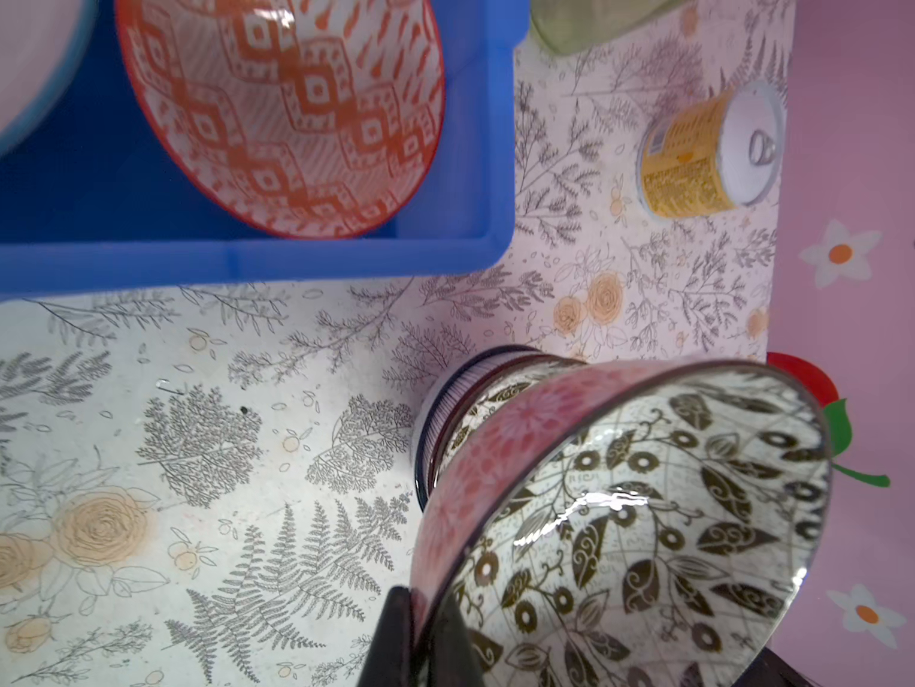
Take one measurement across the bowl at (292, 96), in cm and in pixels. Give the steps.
Physical span ≈ 11.1 cm
Edge pixels: (147, 118), (442, 118)
Span in the image = 442 - 147 = 295 px
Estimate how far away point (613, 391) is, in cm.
7.7
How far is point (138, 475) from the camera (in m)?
0.210
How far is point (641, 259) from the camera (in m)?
0.339
